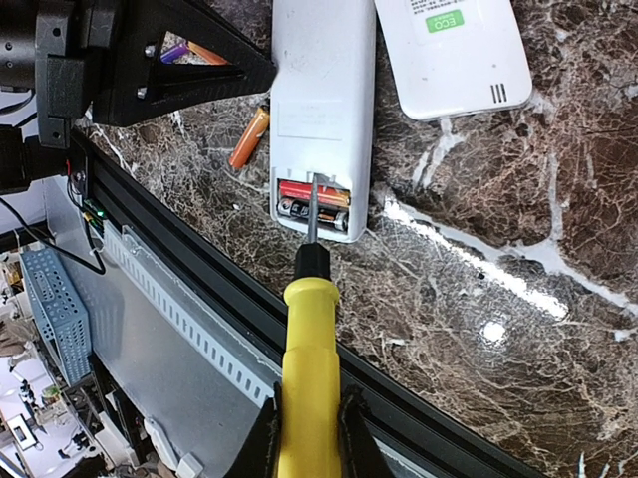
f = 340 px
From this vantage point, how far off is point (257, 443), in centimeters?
Roughly 6.6 cm from the viewpoint.
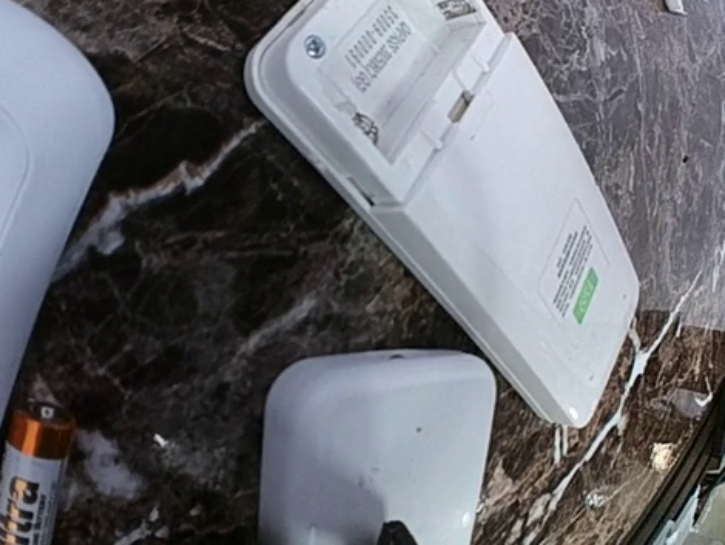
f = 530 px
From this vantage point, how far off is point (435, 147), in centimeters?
Roughly 9.7 cm from the viewpoint.
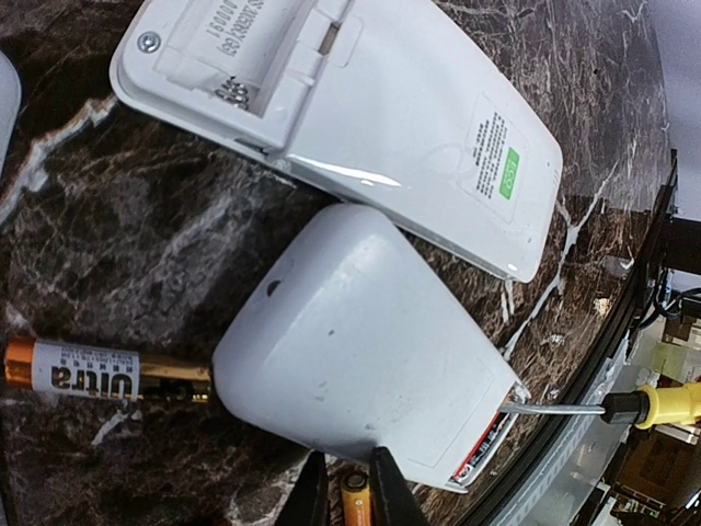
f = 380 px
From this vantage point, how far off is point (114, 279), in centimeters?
Roughly 6.6 cm from the viewpoint.
